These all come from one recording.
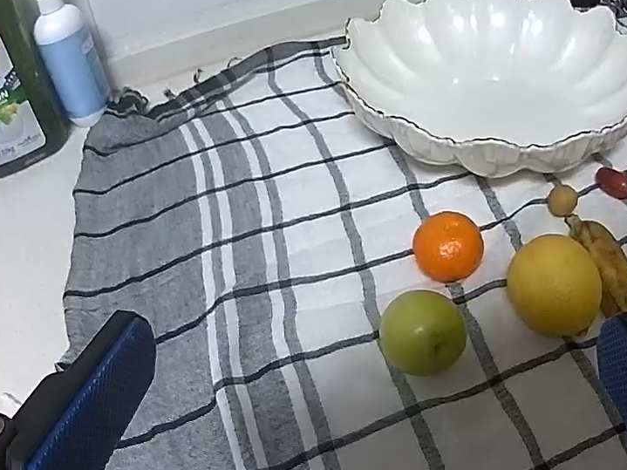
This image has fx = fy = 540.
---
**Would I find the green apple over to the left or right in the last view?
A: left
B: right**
B

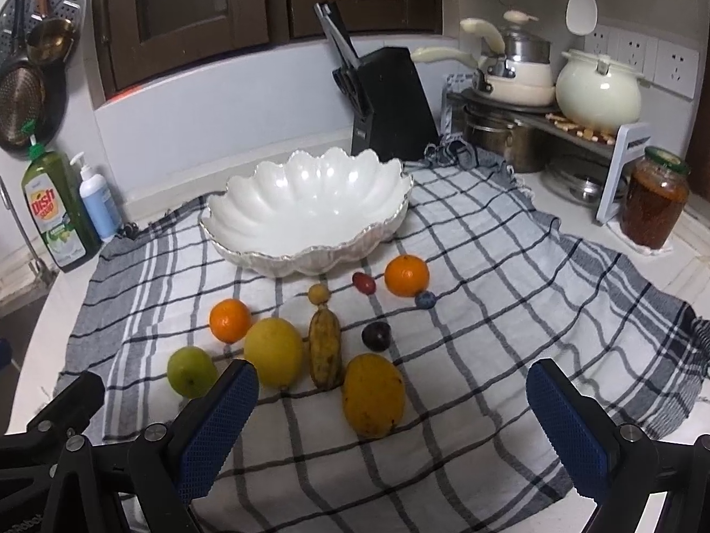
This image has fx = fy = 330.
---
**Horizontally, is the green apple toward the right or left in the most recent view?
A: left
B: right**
A

